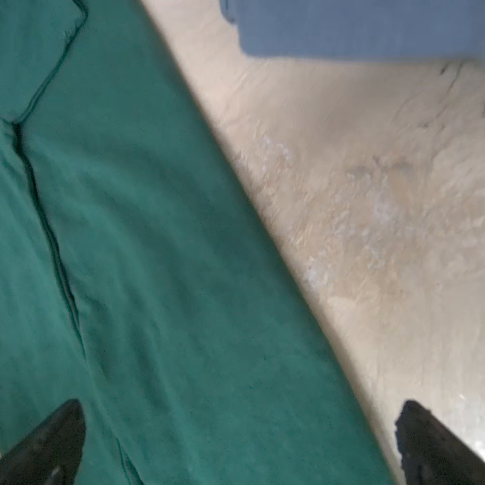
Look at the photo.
The gripper's remaining advance to be level with the cloth @ column 134, row 305 is 3.8 inches.
Centering the tool tip on the cloth @ column 134, row 305 calls for a sideways translation of 2.4 inches left.
